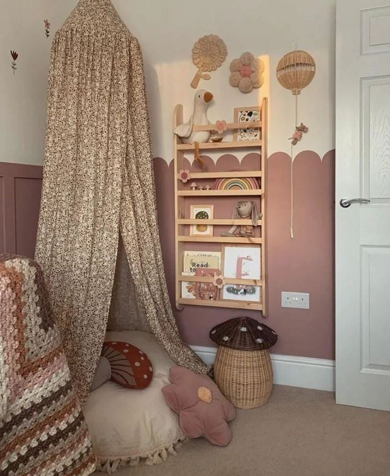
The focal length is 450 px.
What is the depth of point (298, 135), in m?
2.46
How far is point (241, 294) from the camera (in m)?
2.60
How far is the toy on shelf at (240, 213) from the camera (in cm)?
254.8
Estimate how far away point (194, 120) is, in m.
2.58
